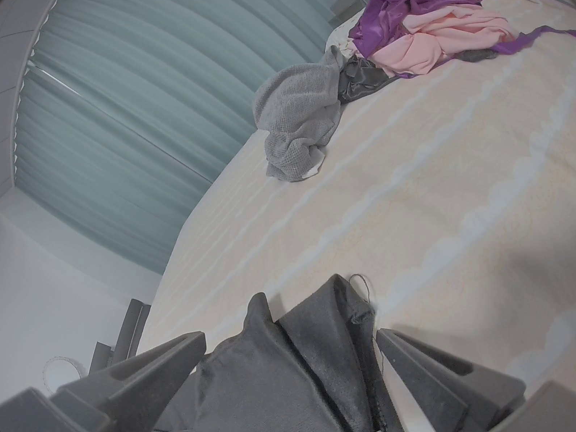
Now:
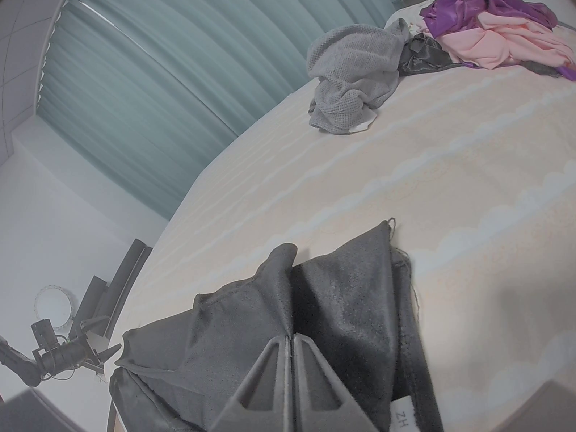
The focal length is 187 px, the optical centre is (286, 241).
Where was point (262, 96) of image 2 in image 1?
[226, 140]
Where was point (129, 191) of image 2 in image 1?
[117, 253]
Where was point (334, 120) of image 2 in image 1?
[286, 171]
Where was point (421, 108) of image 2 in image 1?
[363, 140]
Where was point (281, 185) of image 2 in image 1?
[252, 241]
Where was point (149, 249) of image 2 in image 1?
[147, 306]
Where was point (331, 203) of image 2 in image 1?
[295, 258]
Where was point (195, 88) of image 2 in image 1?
[162, 144]
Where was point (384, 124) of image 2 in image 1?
[331, 165]
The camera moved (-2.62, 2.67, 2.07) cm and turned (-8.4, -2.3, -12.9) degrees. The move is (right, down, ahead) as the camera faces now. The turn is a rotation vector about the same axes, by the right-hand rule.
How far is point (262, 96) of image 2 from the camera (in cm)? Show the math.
In image 1: (226, 140)
Lens distortion: too large to triangulate
Estimated depth ≈ 116.4 cm
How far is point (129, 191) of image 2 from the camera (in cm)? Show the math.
In image 1: (117, 253)
Lens distortion: too large to triangulate
Estimated depth ≈ 188.7 cm
